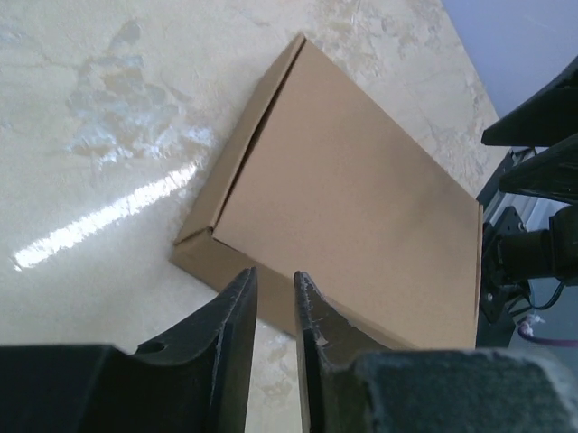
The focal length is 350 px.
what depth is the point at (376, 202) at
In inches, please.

around 10.8 in

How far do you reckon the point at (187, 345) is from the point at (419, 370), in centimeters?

around 5.6 cm

